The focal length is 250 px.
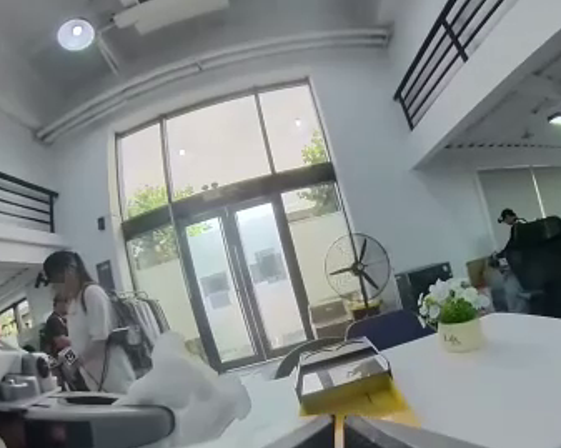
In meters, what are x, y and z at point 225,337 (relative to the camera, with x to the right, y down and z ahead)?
(-0.890, 1.649, 3.592)

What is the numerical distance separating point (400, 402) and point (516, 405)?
20.1 cm

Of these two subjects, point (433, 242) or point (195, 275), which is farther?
point (195, 275)

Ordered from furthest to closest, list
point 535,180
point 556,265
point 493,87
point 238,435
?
1. point 535,180
2. point 493,87
3. point 556,265
4. point 238,435

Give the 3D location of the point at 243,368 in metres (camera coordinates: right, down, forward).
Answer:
(-0.634, 2.092, 3.382)

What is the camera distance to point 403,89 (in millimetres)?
3756

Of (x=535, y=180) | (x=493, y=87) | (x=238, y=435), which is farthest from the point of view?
(x=535, y=180)

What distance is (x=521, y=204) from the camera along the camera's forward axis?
343.8 cm

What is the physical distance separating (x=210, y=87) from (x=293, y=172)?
2129 millimetres

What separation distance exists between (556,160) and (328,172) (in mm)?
5153

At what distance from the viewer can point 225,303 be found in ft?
12.176

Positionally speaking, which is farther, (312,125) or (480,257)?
(312,125)

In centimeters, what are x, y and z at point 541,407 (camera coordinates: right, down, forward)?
(37.0, 24.4, 17.0)

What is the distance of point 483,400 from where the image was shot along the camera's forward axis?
0.834 ft

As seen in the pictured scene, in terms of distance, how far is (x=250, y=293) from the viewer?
369.5 cm

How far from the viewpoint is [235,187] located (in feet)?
13.358

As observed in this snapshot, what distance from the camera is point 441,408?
28.5 cm

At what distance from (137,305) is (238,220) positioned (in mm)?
1847

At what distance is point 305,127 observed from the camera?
168.80 inches

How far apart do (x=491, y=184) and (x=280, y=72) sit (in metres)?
4.143

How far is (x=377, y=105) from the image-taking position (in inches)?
158.23

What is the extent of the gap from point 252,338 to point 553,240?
3690mm

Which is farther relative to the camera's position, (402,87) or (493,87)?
(402,87)
